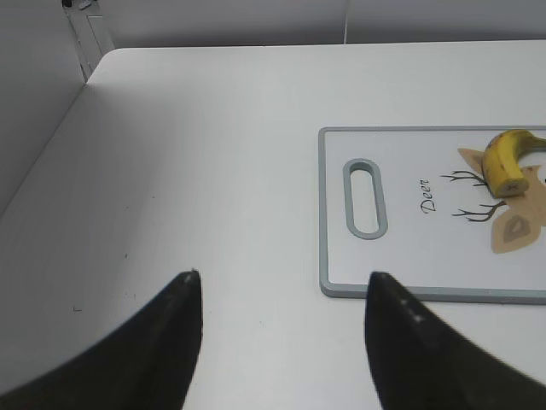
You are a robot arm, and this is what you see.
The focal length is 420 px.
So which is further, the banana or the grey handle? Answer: The grey handle.
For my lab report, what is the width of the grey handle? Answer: 4.1 cm.
